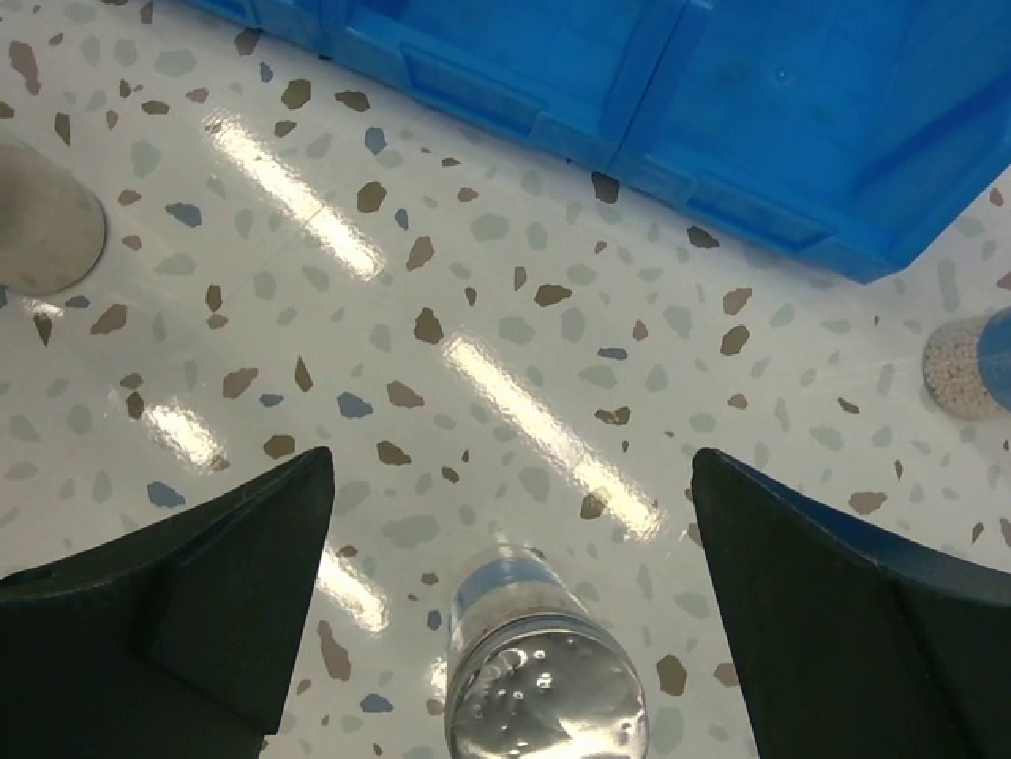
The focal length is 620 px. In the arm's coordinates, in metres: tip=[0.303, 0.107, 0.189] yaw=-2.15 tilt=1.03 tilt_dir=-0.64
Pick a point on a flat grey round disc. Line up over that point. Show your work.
Flat grey round disc: at (40, 214)
Spot straight below the gripper: (481, 474)
Error right in the picture ≈ -0.198 m
Error up in the picture ≈ 0.112 m
Picture right, in the arm's axes = (cos(yaw), sin(yaw)) = (cos(-2.15), sin(-2.15)) = (-0.547, -0.837)
Picture up, in the arm's axes = (-sin(yaw), cos(yaw)) = (0.837, -0.547)
Move = error right · picture right + error up · picture up = -0.198 · (-0.547, -0.837) + 0.112 · (0.837, -0.547) = (0.202, 0.104) m
New position = tip + move = (0.303, 0.107) + (0.202, 0.104) = (0.505, 0.211) m
Distance to move = √(0.202² + 0.104²) = 0.227 m
Lined up already (within 0.02 m)? 0.227 ≥ 0.02, so no
